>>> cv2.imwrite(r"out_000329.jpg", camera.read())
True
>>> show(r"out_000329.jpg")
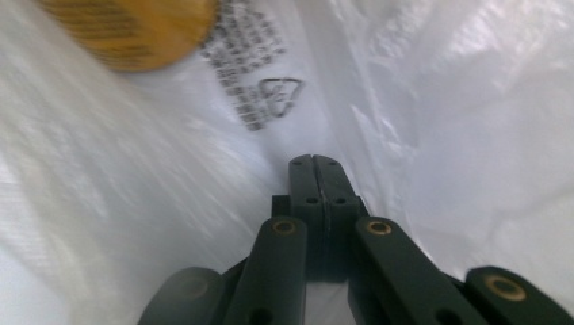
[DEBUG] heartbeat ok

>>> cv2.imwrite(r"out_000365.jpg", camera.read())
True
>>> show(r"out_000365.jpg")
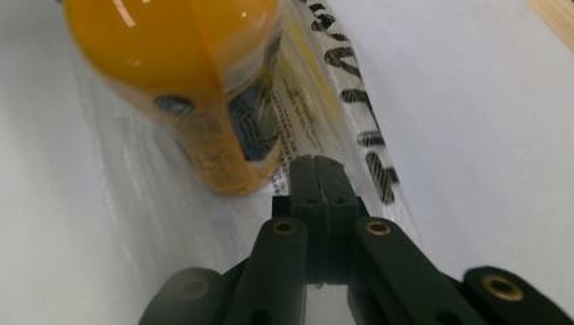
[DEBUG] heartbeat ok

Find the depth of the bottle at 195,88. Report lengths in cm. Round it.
7
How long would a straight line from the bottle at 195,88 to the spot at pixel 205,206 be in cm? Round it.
12
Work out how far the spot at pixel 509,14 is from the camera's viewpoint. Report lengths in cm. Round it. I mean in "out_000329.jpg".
14
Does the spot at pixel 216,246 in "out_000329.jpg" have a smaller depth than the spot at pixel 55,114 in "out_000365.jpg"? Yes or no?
Yes.
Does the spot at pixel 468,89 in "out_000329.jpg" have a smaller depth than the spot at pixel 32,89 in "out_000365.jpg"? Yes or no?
Yes.
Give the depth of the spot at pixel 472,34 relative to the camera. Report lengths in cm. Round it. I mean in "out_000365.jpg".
23
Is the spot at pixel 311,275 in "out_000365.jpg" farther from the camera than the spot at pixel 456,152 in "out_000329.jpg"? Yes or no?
No.
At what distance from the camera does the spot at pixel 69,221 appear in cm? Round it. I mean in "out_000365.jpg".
18
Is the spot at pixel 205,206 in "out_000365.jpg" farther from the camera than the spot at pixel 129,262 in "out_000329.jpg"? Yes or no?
Yes.
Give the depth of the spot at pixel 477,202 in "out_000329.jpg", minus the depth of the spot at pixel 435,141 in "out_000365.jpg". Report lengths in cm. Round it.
-6
